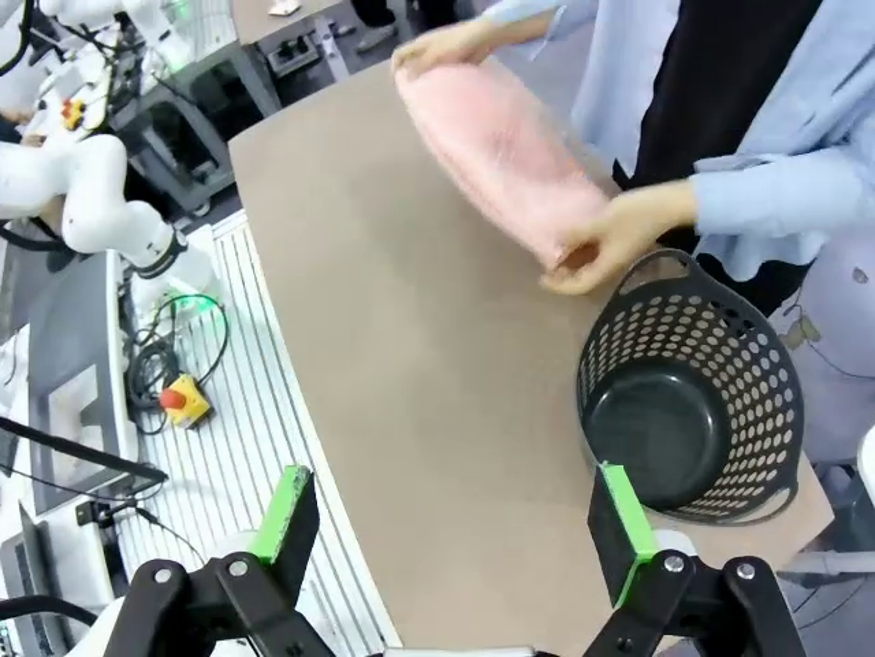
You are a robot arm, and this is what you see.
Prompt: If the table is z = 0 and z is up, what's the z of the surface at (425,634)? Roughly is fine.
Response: 0 centimeters.

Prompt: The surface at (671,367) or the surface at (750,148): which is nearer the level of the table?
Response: The surface at (671,367).

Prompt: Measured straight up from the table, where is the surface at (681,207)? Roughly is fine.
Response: 23 centimeters.

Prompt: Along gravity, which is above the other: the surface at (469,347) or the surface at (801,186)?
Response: The surface at (801,186).

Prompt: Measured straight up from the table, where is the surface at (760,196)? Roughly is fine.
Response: 25 centimeters.

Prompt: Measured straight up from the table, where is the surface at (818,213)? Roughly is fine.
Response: 25 centimeters.

